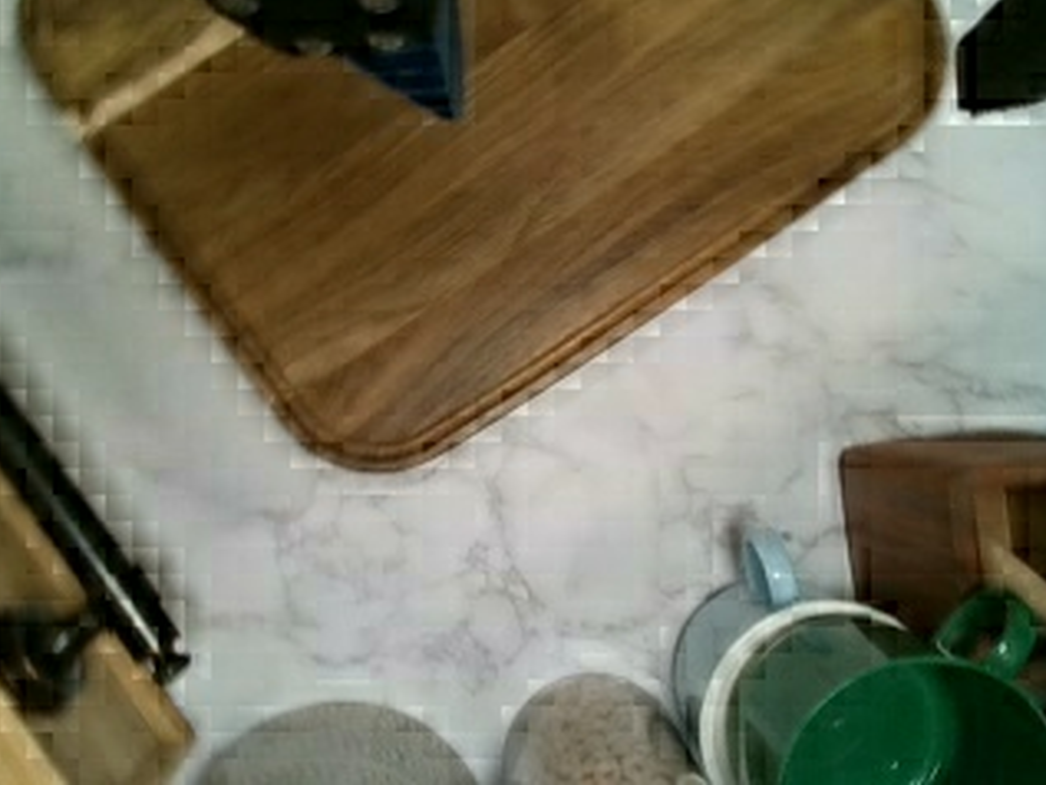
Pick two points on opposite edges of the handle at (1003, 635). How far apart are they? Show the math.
Actual size ≈ 3.3 cm
Edges: (952, 614), (1034, 648)
Apparent size = √((1034 − 952)² + (648 − 614)²) = 89 px
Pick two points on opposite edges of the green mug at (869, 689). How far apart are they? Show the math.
Actual size ≈ 10.8 cm
Edges: (737, 689), (1017, 689)
Apparent size = 1017 − 737 = 280 px
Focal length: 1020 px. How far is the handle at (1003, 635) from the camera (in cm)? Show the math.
Distance from the camera = focal length × actual size ÷ apparent size = 1020 × 3.3 ÷ 89 = 37.8 cm
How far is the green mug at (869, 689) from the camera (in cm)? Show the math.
Distance from the camera = focal length × actual size ÷ apparent size = 1020 × 10.8 ÷ 280 = 39.3 cm
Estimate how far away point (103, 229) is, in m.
0.500
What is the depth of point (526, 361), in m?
0.501
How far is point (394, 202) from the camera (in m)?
0.497
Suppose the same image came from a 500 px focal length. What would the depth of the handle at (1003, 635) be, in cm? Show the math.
Distance from the camera = focal length × actual size ÷ apparent size = 500 × 3.3 ÷ 89 = 18.5 cm
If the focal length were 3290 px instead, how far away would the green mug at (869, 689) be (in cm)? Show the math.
Distance from the camera = focal length × actual size ÷ apparent size = 3290 × 10.8 ÷ 280 = 126.9 cm
